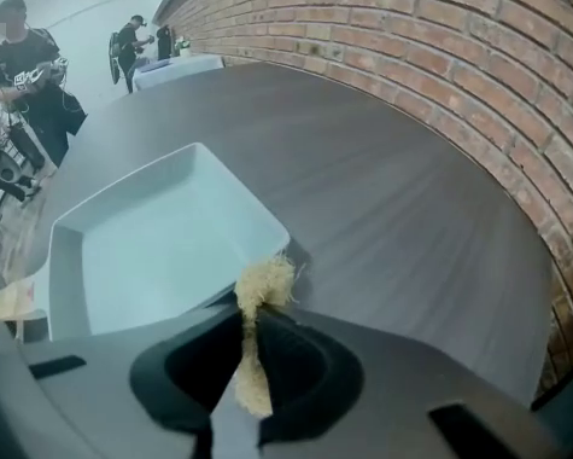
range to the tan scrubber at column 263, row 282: 109 mm.
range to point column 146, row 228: 155 mm.
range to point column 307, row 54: 492 mm.
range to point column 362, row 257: 167 mm.
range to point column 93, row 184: 177 mm.
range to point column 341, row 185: 215 mm.
